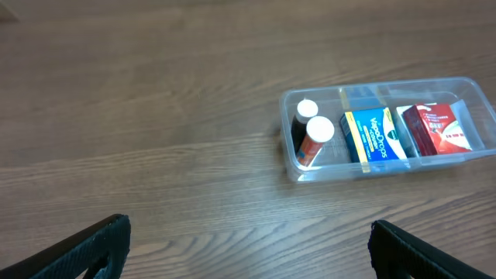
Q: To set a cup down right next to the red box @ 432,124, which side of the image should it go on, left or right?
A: right
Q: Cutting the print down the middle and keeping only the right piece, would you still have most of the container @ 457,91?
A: yes
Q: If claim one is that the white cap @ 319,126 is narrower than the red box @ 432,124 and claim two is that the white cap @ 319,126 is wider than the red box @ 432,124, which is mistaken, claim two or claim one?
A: claim two
